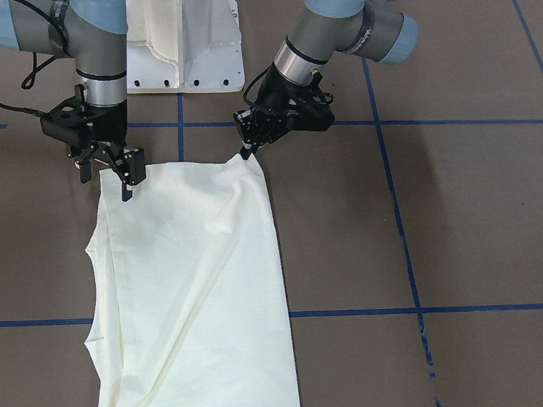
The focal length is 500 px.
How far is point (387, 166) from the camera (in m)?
0.979
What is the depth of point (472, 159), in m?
1.001
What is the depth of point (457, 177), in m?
0.974
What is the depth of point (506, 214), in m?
0.947
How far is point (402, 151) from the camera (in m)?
1.003
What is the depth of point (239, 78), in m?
1.038
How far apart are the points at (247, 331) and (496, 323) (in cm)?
42.6
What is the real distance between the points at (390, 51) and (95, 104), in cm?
45.5
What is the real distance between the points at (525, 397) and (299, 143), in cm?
59.2
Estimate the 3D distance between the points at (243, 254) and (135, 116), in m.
0.371
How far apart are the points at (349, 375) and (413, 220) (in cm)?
32.2
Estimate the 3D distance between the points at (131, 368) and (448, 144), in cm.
75.5
